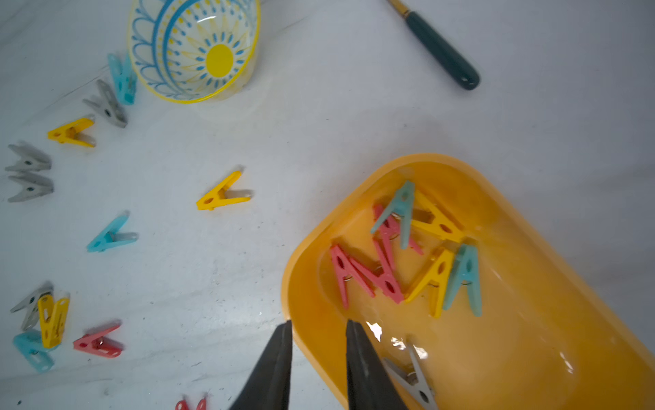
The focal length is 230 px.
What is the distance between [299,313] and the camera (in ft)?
0.586

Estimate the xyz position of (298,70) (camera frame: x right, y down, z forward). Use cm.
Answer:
(-2.2, -12.6, 23.1)

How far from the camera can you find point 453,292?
19.5 cm

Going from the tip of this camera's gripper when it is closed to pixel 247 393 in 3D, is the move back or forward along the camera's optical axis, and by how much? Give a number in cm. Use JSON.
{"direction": "back", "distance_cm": 3.4}

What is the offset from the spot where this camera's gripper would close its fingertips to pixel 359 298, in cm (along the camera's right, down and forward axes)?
(3.6, 3.1, 12.1)

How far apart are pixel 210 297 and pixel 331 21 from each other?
292 millimetres

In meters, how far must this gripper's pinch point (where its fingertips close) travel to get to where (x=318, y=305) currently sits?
0.119

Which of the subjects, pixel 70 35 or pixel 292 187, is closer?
pixel 292 187

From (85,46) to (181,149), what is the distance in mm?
178

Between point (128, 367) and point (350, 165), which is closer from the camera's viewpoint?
point (350, 165)

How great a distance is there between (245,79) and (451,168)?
0.193 m

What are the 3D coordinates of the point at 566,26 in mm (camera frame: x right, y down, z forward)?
(210, -142, 196)

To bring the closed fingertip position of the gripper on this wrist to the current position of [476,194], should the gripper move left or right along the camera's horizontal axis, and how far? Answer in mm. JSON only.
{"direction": "right", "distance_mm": 110}

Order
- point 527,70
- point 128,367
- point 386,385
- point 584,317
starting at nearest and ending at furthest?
1. point 386,385
2. point 584,317
3. point 527,70
4. point 128,367

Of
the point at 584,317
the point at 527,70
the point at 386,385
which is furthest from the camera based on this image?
the point at 527,70

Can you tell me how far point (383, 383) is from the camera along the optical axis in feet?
0.209

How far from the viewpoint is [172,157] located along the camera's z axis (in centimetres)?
25.4

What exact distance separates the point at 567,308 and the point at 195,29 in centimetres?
41.3

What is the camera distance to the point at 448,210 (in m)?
0.200

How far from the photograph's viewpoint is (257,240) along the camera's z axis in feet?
0.782

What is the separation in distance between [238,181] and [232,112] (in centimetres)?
6.9

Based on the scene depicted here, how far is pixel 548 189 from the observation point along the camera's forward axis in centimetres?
19.7

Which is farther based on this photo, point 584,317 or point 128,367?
point 128,367

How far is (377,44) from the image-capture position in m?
0.220

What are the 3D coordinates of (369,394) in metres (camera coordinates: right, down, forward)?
(0.013, 0.047, 0.060)

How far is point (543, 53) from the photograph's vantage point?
0.198 metres

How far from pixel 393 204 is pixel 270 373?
15.2 cm
